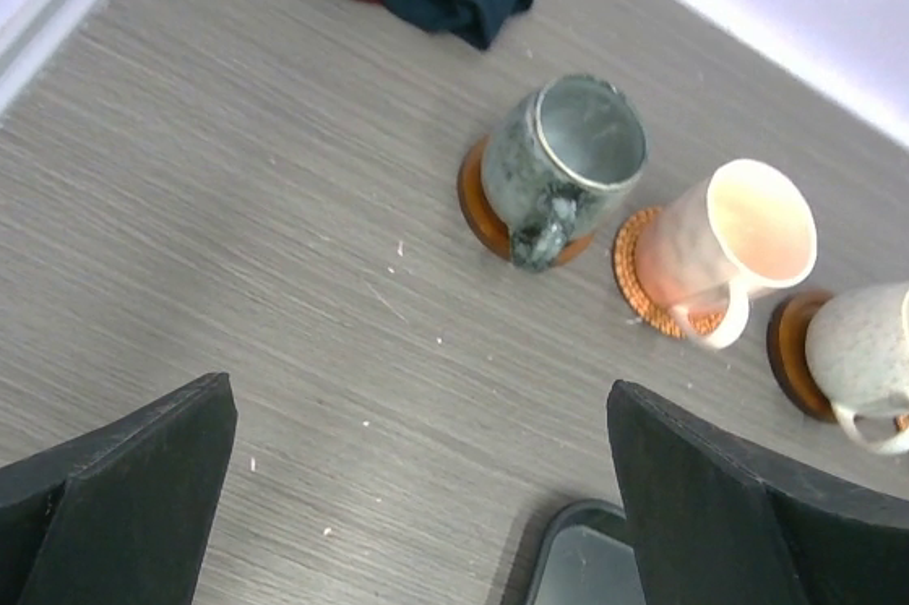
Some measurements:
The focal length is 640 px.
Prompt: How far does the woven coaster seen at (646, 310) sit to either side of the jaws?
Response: 16.1 centimeters to the right.

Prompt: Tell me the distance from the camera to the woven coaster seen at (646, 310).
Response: 46.7 centimeters.

